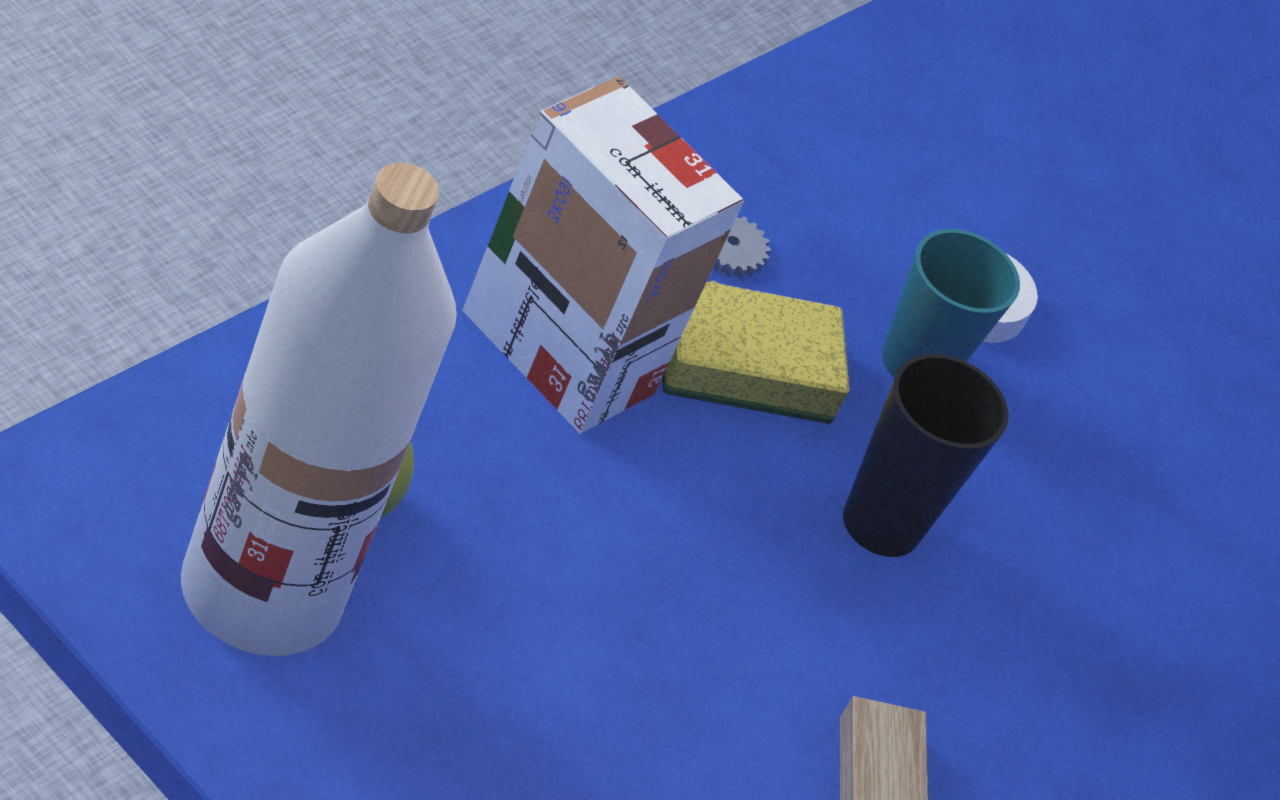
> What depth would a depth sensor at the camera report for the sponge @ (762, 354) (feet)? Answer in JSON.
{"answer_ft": 6.5}
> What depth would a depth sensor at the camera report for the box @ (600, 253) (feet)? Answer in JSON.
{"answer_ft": 6.2}
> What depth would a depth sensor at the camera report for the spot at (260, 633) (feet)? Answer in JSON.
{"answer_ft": 5.8}
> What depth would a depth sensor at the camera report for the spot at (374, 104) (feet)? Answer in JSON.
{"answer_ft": 10.9}
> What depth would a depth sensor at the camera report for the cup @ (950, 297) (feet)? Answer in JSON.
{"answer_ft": 6.8}
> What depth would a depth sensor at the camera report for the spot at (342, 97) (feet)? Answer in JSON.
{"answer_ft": 10.8}
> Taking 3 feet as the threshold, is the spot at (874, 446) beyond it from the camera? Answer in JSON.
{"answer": true}
